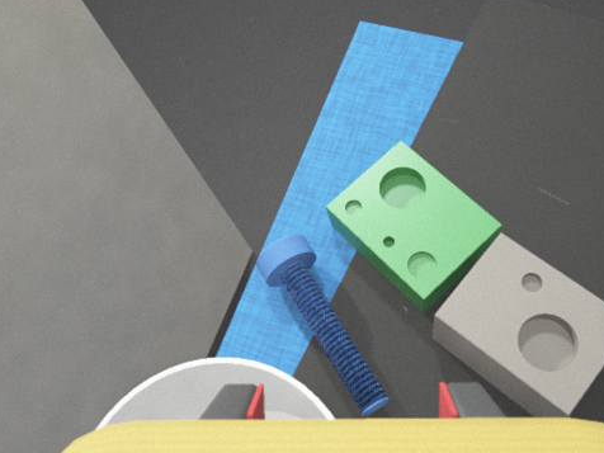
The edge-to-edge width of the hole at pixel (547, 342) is 0.03 m.
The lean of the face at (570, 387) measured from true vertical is 90°.
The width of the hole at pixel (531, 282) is 0.01 m.
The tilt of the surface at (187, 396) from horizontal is 85°.
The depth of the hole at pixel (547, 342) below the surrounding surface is 0.01 m.
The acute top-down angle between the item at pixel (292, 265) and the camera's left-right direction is 61°.
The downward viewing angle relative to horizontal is 64°.
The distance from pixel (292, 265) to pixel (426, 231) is 0.09 m.
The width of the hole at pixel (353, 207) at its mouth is 0.01 m.
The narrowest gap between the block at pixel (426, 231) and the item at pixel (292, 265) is 0.02 m.
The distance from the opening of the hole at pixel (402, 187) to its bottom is 0.01 m.
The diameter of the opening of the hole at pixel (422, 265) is 0.02 m.
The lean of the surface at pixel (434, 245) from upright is 89°.
